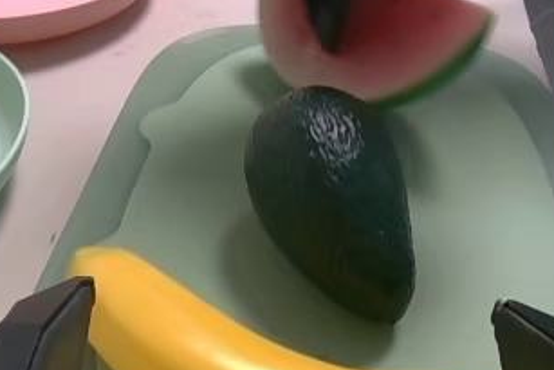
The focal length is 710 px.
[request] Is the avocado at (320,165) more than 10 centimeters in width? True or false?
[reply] false
